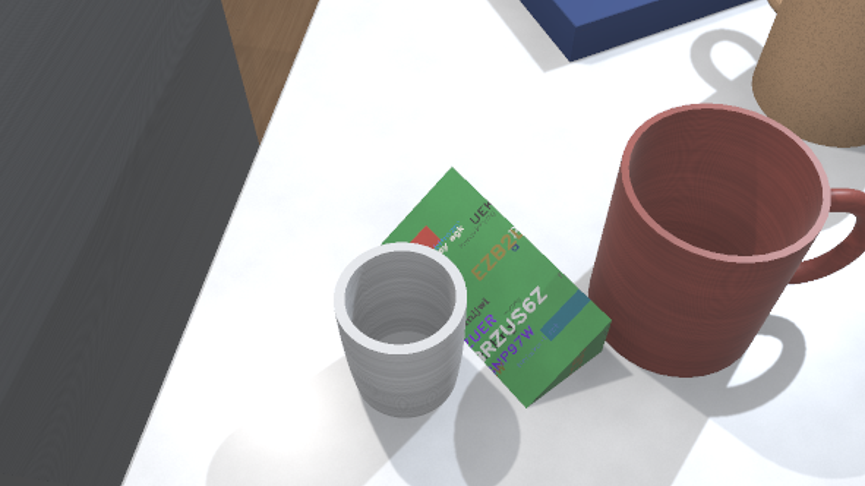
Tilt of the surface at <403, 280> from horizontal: 89°
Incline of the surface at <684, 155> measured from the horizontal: 90°
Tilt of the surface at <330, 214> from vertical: 90°
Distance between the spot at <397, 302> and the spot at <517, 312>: 5.5 cm
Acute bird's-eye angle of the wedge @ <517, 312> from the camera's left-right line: 52°
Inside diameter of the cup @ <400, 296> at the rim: 4.3 cm
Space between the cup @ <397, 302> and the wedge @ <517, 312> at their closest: 0.7 cm
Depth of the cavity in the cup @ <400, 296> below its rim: 6.0 cm
